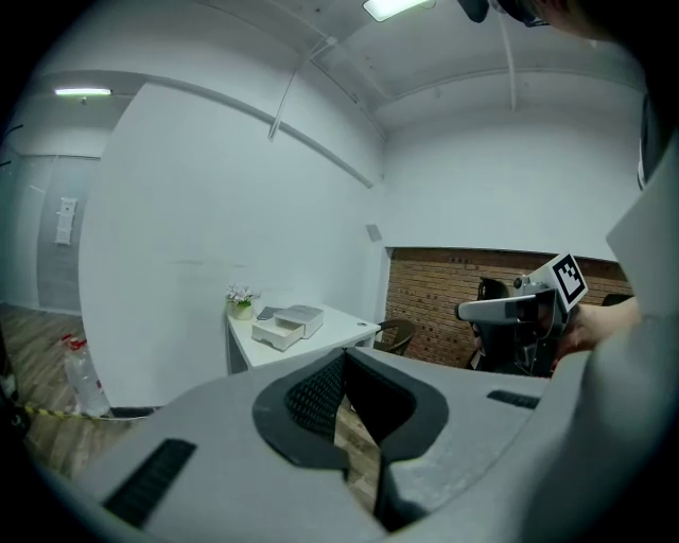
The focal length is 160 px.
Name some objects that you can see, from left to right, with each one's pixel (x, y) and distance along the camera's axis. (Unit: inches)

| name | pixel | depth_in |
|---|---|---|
| potted flower plant | [239, 298] | 29.7 |
| brown chair | [405, 330] | 56.2 |

